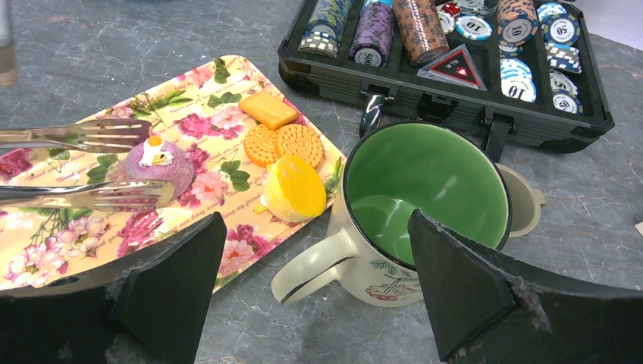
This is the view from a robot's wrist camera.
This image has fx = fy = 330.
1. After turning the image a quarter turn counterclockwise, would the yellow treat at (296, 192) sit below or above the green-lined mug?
Below.
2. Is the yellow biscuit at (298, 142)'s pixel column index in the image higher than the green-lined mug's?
No.
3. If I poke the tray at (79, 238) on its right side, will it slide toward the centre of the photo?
No.
